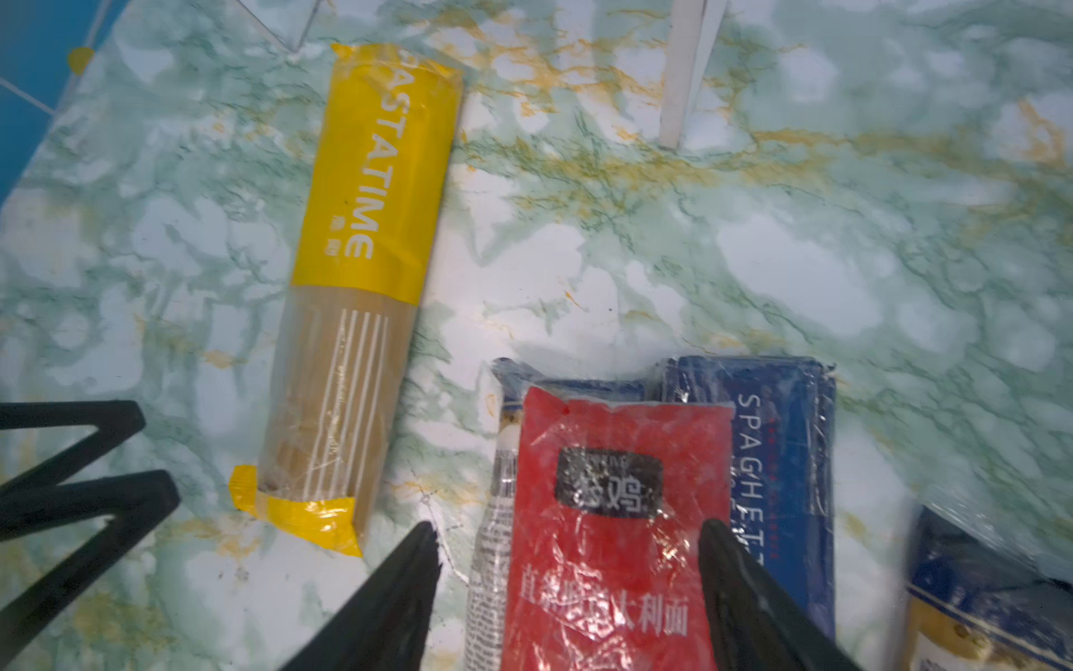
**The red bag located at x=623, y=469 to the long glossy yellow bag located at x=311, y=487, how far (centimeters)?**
15.8 centimeters

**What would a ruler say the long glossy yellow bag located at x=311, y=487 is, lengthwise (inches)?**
10.2 inches

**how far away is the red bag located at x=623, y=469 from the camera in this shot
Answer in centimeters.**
14.0 centimeters

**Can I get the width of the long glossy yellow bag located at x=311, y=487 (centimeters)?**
7.3 centimeters

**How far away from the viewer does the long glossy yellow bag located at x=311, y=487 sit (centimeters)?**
18.7 centimeters

